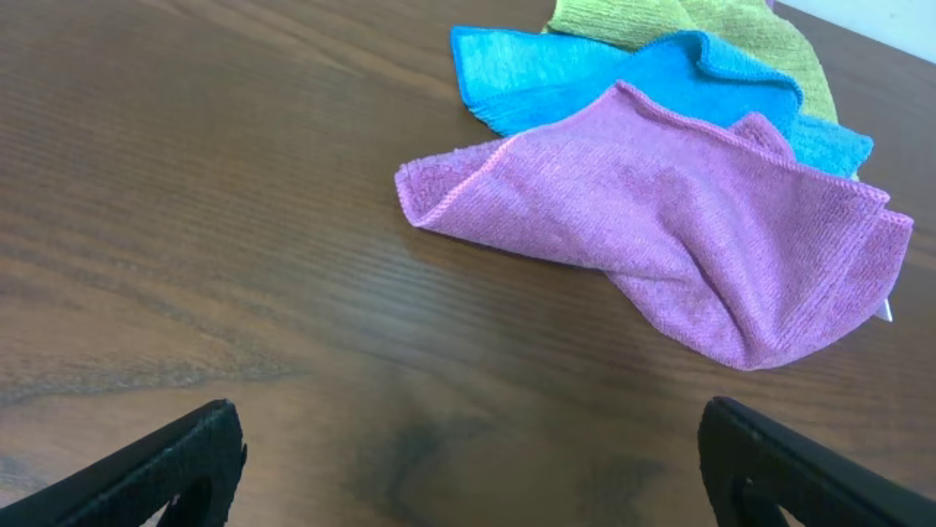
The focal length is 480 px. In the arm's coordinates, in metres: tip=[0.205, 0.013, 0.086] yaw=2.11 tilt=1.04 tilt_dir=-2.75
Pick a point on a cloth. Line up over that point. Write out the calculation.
Cloth: at (749, 248)
Spot straight below the gripper: (398, 499)
Offset right in the image ≈ 0.159 m
Offset up in the image ≈ 0.114 m
Image right, in the arm's axes = (cos(yaw), sin(yaw)) = (cos(2.11), sin(2.11)) = (-0.513, 0.858)
Image up, in the arm's axes = (-sin(yaw), cos(yaw)) = (-0.858, -0.513)
Move = offset right · image right + offset up · image up = 0.159 · (-0.513, 0.858) + 0.114 · (-0.858, -0.513) = (-0.179, 0.078) m
New position = tip + move = (0.205, 0.013) + (-0.179, 0.078) = (0.026, 0.091) m
Length of the move = √((-0.179)² + 0.078²) = 0.195 m
Lined up before moving (within 0.02 m)? 0.195 ≥ 0.02, so no
